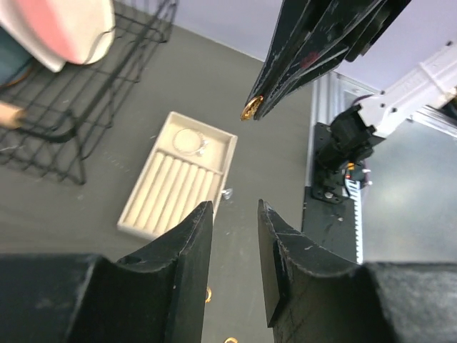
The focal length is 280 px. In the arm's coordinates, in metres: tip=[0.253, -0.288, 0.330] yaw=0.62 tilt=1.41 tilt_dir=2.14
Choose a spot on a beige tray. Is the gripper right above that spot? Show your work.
Beige tray: at (184, 171)
Spot straight below the gripper: (180, 289)
Gap right in the picture ≈ -0.013 m
Gap up in the picture ≈ 0.186 m
Picture right, in the arm's axes = (cos(yaw), sin(yaw)) = (cos(0.62), sin(0.62)) = (0.814, 0.581)
Picture up, in the arm's axes = (-sin(yaw), cos(yaw)) = (-0.581, 0.814)
Move = gap right × picture right + gap up × picture up = -0.013 × (0.814, 0.581) + 0.186 × (-0.581, 0.814) = (-0.119, 0.144) m
Target = tip + move = (0.253, -0.288) + (-0.119, 0.144) = (0.134, -0.144) m
Distance to move = √((-0.119)² + 0.144²) = 0.187 m
Lined up (within 0.02 m)? 0.187 ≥ 0.02, so no
